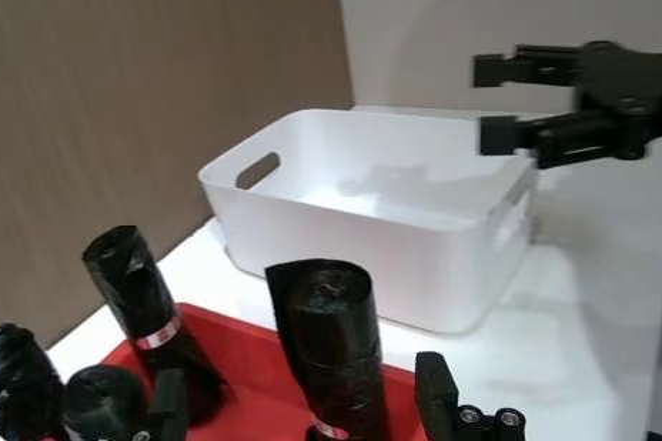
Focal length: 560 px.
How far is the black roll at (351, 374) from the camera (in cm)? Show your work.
Actual size ~ 4.5 cm
Edge pixels: (301, 386), (381, 368)
Apparent size = sqrt((381 - 301)**2 + (386 - 368)**2) = 82 px
Distance from the camera = focal length * actual size / apparent size = 560 * 4.5 / 82 = 30.7 cm
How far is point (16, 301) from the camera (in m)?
0.526
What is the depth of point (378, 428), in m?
0.327
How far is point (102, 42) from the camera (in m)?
0.566
